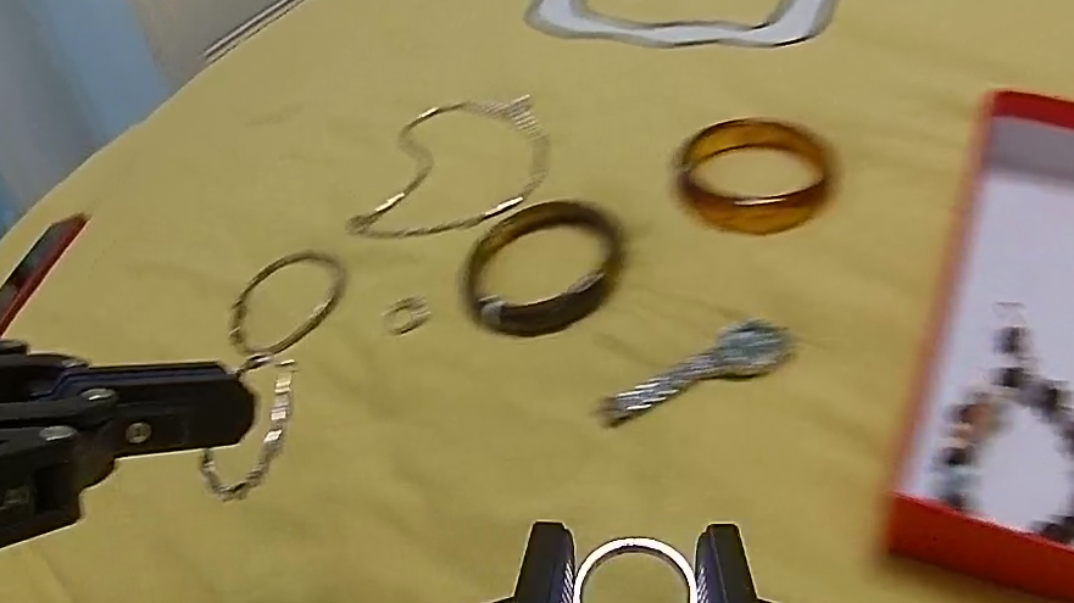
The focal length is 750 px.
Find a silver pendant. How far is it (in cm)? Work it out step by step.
Location: (747, 350)
Edges: (612, 395), (790, 335)
Apparent span = √((790 - 612)² + (395 - 335)²) = 188 px
Real span ≈ 7.0 cm
Depth = focal length · real span / apparent span = 750 · 7.0 / 188 = 27.9 cm
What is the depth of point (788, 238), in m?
0.313
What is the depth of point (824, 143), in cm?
34.4
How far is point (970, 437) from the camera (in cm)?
23.0
